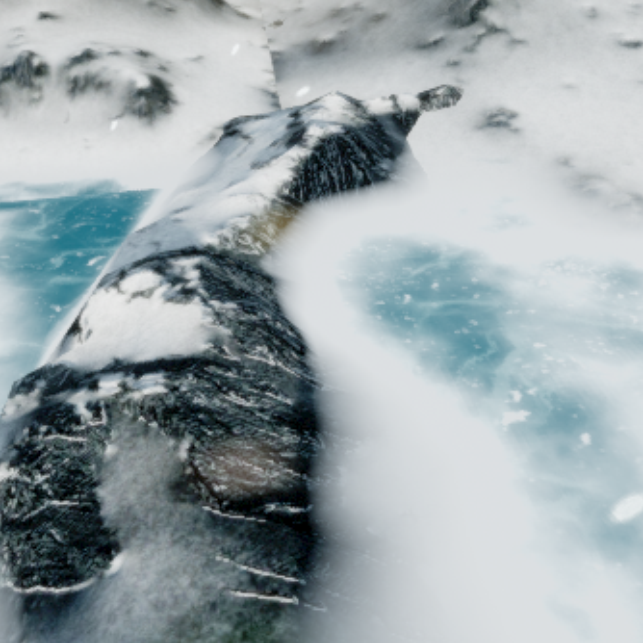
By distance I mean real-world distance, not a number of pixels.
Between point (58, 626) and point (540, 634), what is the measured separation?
3.94 ft

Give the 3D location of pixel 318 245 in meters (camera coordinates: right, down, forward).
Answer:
(-0.03, -0.37, 3.05)

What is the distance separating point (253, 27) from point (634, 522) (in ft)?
16.2

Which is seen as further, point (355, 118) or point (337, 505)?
point (355, 118)

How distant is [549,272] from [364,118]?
5.01ft

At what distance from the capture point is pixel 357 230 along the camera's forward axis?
10.6 ft

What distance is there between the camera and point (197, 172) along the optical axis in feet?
12.1

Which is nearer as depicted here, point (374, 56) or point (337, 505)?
point (337, 505)

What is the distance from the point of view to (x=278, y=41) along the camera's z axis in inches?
203

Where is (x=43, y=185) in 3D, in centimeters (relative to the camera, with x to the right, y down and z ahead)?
(-173, -84, 367)

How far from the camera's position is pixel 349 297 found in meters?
2.90

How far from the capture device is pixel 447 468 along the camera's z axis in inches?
77.7

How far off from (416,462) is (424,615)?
19.4 inches

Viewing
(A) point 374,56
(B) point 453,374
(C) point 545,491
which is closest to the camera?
(C) point 545,491

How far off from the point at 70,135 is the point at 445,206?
2441 millimetres

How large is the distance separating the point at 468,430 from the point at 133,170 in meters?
2.68

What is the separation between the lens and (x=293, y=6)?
18.5ft

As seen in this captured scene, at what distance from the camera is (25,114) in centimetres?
400

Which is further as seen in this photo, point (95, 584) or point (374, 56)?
point (374, 56)

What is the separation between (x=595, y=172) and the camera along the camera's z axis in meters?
3.40

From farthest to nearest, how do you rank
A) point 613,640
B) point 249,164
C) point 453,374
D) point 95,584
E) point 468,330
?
point 249,164 > point 468,330 > point 453,374 > point 613,640 > point 95,584

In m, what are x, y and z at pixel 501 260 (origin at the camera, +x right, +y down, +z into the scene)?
(0.83, -0.28, 3.02)

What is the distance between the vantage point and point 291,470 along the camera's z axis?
169 cm
